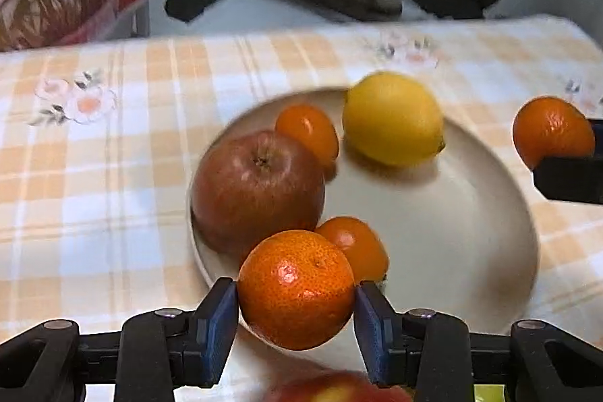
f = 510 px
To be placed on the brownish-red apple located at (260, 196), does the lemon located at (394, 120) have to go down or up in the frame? Down.
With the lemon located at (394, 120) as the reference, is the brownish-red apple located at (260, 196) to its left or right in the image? Left.
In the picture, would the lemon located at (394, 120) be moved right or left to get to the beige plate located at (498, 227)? Right.
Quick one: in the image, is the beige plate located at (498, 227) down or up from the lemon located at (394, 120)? Down.
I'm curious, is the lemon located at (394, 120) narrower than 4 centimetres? No.
